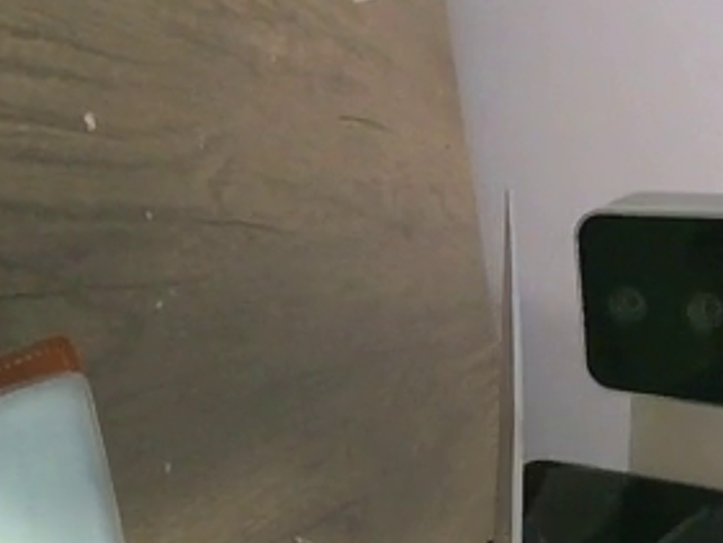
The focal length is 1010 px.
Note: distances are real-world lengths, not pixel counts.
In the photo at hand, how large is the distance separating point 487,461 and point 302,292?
26.5 centimetres

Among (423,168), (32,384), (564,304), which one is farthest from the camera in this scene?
(564,304)

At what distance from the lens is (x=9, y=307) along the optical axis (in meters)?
0.260

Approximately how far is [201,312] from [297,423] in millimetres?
75

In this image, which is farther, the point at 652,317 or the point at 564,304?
the point at 564,304

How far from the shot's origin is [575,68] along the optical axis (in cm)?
73.1

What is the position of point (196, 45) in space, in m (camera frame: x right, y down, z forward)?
(-0.057, -0.080, 0.368)

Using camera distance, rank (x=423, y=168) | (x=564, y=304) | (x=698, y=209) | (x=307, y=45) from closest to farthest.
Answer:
(x=698, y=209)
(x=307, y=45)
(x=423, y=168)
(x=564, y=304)

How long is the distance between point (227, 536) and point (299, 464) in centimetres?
6.1

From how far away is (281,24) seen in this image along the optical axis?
442 millimetres

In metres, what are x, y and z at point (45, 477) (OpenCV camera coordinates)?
(-0.065, 0.043, 0.221)

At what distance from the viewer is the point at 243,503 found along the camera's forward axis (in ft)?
1.147

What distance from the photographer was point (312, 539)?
393 mm

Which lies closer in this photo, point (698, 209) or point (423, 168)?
point (698, 209)

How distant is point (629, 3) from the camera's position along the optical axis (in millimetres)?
716

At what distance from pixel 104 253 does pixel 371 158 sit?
9.54 inches

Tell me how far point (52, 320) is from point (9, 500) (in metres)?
0.067

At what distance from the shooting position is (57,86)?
0.292 metres

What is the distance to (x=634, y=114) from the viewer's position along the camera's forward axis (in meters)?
0.716

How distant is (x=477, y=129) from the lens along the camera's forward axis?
2.480 ft

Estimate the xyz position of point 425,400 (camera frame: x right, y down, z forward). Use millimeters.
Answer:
(36, 69, 544)

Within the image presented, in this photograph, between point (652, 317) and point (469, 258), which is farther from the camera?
point (469, 258)

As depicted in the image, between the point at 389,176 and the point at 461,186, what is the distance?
0.149 meters
